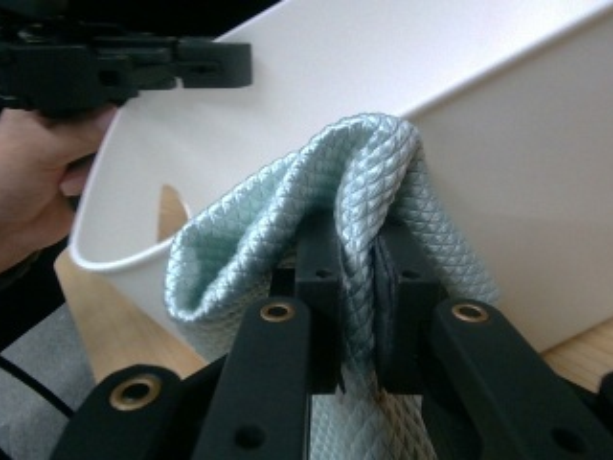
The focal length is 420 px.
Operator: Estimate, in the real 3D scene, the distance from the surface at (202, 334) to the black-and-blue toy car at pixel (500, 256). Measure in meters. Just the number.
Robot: Not found
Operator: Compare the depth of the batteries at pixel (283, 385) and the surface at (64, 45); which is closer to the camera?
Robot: No batteries in view
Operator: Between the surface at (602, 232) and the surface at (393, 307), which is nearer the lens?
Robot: surface at (393, 307)
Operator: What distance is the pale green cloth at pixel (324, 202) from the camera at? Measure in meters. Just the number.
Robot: 0.102
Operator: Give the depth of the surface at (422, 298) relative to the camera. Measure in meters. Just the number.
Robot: 0.074
